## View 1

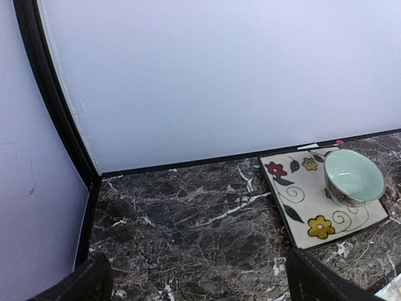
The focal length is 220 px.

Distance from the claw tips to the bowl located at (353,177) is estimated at 355 mm.
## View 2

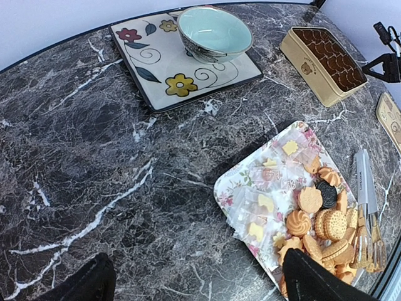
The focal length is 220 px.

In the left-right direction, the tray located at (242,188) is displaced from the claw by 57 mm to the right.
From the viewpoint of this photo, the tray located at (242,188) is 270 mm away.
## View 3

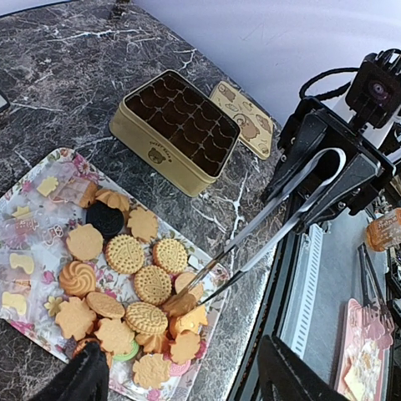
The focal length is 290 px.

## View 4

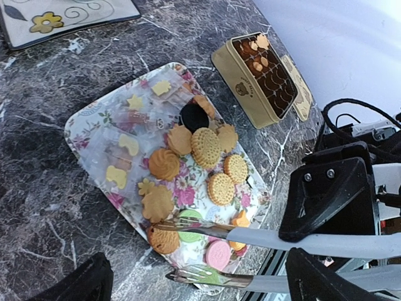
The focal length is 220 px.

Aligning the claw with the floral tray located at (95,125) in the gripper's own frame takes 116 mm to the left and 23 mm up.
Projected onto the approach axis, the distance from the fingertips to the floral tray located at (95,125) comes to 152 mm.
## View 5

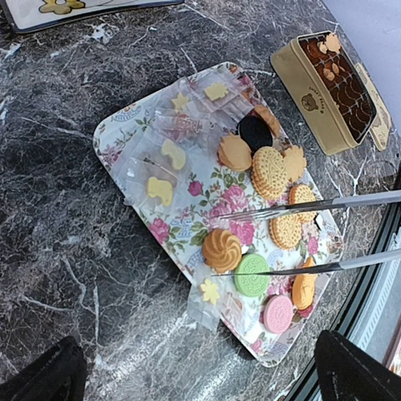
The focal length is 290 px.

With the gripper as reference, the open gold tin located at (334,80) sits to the right.
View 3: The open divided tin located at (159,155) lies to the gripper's left.
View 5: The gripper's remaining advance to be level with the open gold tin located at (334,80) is 369 mm.
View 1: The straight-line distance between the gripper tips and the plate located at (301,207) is 291 mm.
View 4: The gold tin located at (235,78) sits 352 mm from the gripper's fingertips.
